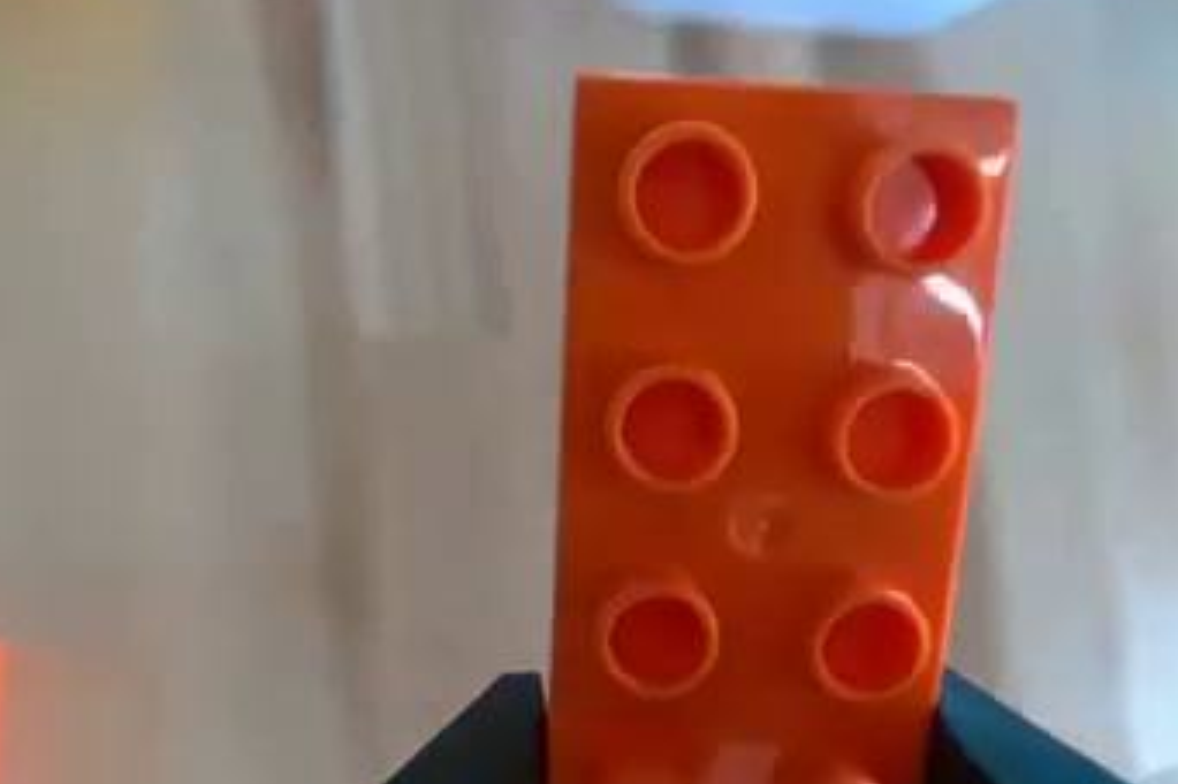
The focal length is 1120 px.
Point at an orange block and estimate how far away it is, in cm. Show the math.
Location: (782, 208)
Opposite edges: (566, 475), (966, 492)
Size in the image = sqrt((966 - 566)^2 + (492 - 475)^2) = 400 px
Actual size ≈ 3.1 cm
Depth = focal length * actual size / size in the image = 1120 * 3.1 / 400 = 8.7 cm
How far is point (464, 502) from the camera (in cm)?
26.1
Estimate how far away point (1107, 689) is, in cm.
32.8
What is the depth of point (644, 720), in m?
0.089
